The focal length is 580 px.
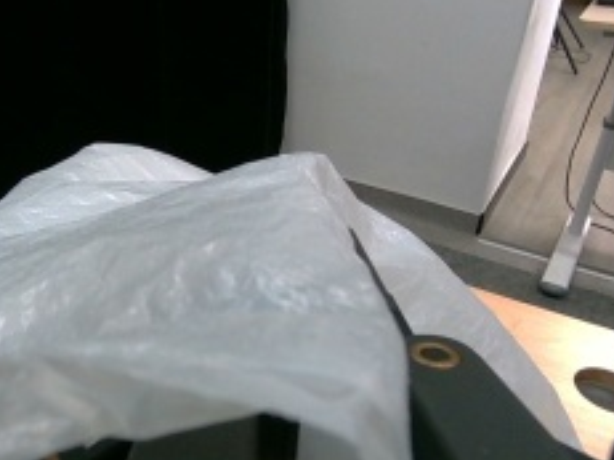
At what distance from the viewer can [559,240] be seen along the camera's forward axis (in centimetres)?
187.0

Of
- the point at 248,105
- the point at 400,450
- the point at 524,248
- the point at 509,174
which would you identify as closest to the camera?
the point at 400,450

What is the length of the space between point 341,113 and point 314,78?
0.476 feet

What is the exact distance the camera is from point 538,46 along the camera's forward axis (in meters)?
1.961

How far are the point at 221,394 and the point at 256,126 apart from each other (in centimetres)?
158.5

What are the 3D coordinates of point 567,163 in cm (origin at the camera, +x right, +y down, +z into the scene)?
(104.4, -27.0, 247.8)

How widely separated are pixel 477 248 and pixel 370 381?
187.0cm

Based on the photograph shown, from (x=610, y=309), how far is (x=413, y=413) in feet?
5.844

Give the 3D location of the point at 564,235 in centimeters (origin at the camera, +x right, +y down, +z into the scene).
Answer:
(79.1, 1.6, 189.6)

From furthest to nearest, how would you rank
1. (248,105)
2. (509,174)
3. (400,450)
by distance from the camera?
(509,174) → (248,105) → (400,450)

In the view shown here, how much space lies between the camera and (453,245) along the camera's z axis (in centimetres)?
187.6

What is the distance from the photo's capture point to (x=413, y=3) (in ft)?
5.644

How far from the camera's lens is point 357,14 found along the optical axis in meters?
1.792

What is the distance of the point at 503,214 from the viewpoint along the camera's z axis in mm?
2068

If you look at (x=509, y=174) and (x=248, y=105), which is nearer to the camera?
(x=248, y=105)

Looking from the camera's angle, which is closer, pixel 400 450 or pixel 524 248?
pixel 400 450

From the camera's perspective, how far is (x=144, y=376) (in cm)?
6.8

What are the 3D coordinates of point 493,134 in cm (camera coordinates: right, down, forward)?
(54.6, -28.5, 179.4)

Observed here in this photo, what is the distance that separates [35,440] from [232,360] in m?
0.025

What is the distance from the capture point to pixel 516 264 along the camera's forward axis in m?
1.813

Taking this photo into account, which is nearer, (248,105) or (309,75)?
(248,105)

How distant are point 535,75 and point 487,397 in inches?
88.67

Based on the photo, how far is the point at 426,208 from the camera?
1.969m
